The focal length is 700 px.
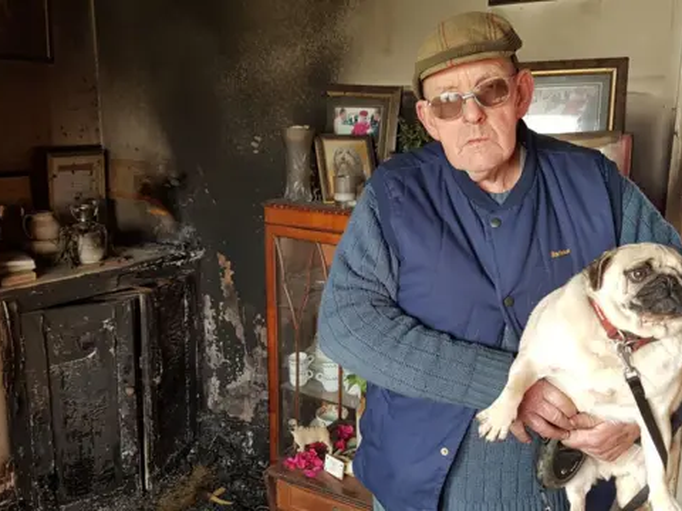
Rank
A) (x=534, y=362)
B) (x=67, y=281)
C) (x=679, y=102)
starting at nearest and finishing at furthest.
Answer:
1. (x=534, y=362)
2. (x=679, y=102)
3. (x=67, y=281)

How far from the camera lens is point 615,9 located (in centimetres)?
201

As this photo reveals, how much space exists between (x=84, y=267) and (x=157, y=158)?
616mm

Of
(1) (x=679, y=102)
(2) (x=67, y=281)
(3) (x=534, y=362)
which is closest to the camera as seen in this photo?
(3) (x=534, y=362)

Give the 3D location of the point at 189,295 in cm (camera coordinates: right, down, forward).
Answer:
(-66, 18, 307)

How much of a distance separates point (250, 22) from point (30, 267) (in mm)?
1247

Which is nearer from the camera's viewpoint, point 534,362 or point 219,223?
point 534,362

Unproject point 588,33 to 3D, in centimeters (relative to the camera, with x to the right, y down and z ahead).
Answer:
(74, -66, 206)

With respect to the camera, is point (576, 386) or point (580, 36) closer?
point (576, 386)

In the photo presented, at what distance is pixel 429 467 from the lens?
4.12ft

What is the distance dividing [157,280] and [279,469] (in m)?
0.97

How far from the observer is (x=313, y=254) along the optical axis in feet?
7.81

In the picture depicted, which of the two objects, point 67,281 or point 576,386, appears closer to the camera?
point 576,386

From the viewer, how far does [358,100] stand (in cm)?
241

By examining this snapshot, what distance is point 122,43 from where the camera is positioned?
3.09 meters

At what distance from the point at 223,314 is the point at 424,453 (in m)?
1.96

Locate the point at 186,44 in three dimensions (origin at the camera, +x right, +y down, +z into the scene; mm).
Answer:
(-638, -874, 2920)

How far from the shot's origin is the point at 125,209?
3.25m

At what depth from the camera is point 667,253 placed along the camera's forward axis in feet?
3.56

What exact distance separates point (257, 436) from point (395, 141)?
5.01ft

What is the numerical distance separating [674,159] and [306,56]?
137cm

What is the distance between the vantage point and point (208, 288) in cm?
312

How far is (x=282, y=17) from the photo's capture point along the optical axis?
8.77 ft
